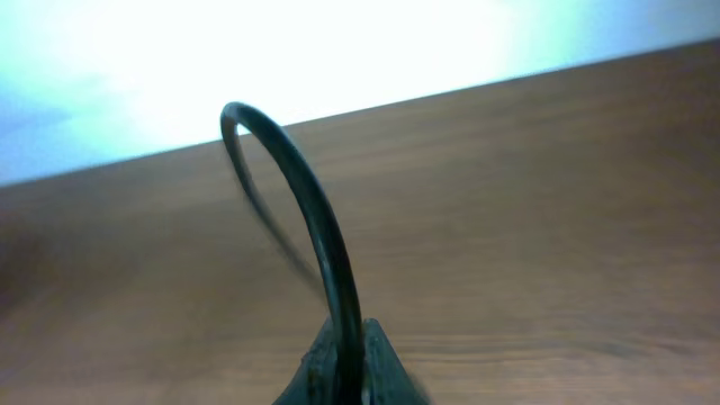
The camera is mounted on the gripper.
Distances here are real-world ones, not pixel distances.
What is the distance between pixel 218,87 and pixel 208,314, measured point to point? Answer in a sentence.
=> That's roughly 0.356 metres.
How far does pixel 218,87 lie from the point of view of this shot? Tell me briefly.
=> 0.595 metres, roughly.
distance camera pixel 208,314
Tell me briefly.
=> 0.485 metres, roughly.
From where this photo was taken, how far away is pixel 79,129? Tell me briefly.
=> Close to 0.667 metres.
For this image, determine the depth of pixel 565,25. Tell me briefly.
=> Roughly 0.517 metres from the viewpoint.
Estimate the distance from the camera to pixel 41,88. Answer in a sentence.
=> Its depth is about 0.593 metres.
